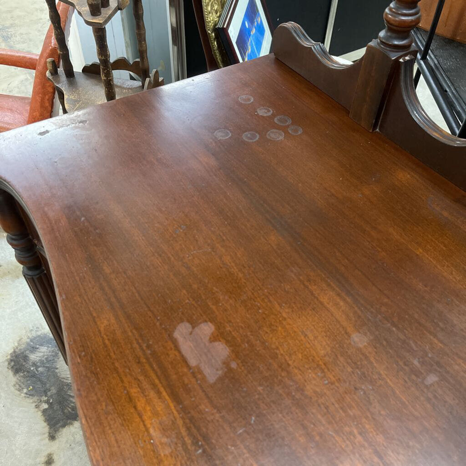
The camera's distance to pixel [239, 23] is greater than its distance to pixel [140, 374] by 1.01 meters.
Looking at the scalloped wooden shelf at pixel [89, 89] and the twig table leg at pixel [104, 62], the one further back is the scalloped wooden shelf.
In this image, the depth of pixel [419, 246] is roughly 1.38 meters.
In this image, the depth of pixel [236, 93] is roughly 1.69 meters.
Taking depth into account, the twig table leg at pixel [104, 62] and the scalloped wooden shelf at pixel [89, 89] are 0.35 meters apart.
